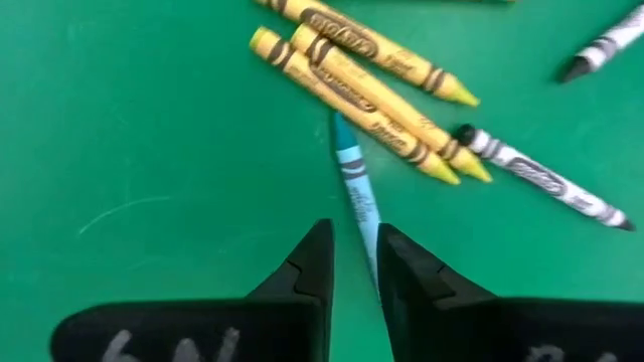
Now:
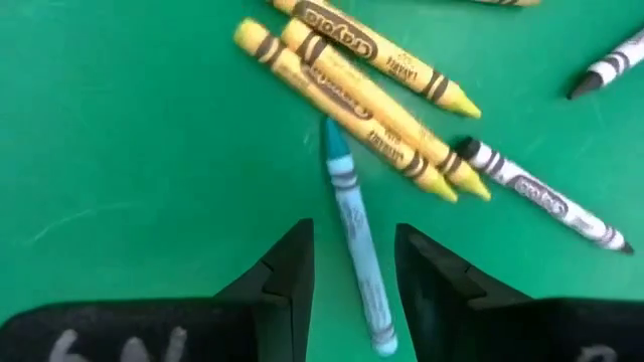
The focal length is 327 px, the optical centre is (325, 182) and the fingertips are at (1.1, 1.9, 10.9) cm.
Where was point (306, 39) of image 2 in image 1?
[313, 42]
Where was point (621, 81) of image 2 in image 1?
[611, 64]
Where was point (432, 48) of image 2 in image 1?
[428, 44]
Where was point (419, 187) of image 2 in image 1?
[422, 172]
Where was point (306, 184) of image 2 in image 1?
[319, 173]
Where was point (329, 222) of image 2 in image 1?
[341, 208]
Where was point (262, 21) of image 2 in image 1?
[273, 28]
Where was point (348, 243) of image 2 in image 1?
[359, 224]
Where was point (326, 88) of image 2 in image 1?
[333, 86]
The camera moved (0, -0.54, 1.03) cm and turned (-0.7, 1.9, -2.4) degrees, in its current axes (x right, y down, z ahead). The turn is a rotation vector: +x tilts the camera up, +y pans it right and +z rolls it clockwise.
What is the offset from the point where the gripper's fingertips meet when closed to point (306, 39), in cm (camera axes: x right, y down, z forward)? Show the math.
In image 1: (313, 42)
Lens distortion: small
Without the rotation = (313, 42) rotated by (0.7, -1.9, 2.4) degrees = (308, 36)
Disparity in y = 36 - 39 = -3 px, too small to triangulate
Depth ≈ 9.8 cm
Right of the camera = (x - centre x) · depth / focal length = (306 - 325) · 9.8 / 327 = -0.6 cm
Down from the camera = (y - centre y) · depth / focal length = (39 - 182) · 9.8 / 327 = -4.3 cm
From the fingertips = (right, down, depth) - fingertips = (-0.6, -4.3, 9.8) - (1.1, 1.9, 10.9) = (-1.7, -6.2, -1.1) cm
Between the fingers? no
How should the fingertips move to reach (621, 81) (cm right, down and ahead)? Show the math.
In image 1: (611, 64)
Lens distortion: small
Without the rotation = (611, 64) rotated by (0.7, -1.9, 2.4) degrees = (598, 74)
Disparity in x = 598 - 621 = -23 px
Pixels from centre = 598 - 325 = 273 px
Depth = (focal length · move right - pixels from centre · move ahead) / disparity = (327 · 0 - 273 · 1.03) / (-23) = (0 - 281.19) / (-23) = -281.19 / (-23) = 12.2 cm
Right of the camera ≈ 11.2 cm
Down from the camera ≈ -3.8 cm
From the fingertips = (right, down, depth) - fingertips = (11.2, -3.8, 12.2) - (1.1, 1.9, 10.9) = (10.1, -5.7, 1.3) cm
Between the fingers? no
